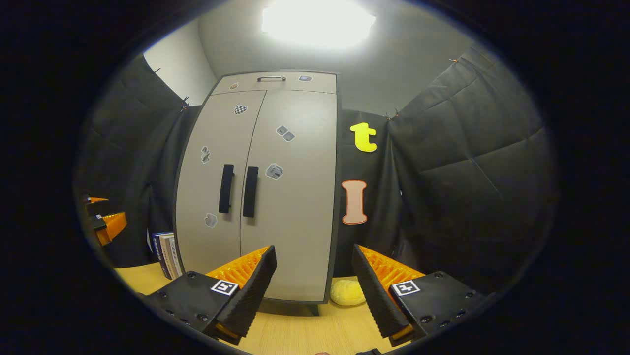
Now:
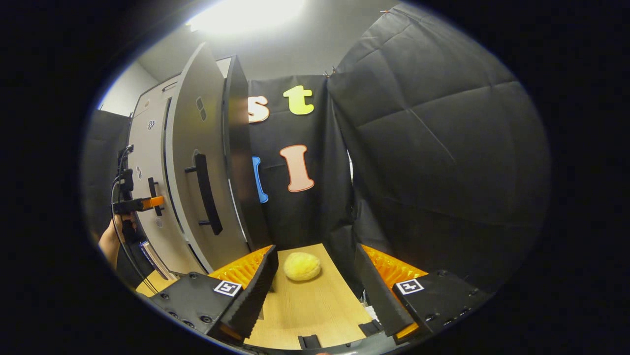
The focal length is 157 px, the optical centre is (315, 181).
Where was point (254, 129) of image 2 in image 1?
hidden
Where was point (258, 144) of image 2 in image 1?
hidden
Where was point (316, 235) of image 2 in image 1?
hidden
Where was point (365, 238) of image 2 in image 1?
hidden
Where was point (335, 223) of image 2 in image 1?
hidden
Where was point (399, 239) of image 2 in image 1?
hidden
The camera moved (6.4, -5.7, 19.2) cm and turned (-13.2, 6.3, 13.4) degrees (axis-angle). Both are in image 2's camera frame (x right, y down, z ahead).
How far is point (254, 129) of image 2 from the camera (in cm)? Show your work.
Same point in image 1: hidden, so can't triangulate
Estimated depth ≈ 83.3 cm
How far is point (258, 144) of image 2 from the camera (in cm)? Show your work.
Same point in image 1: hidden, so can't triangulate
Estimated depth ≈ 83.8 cm
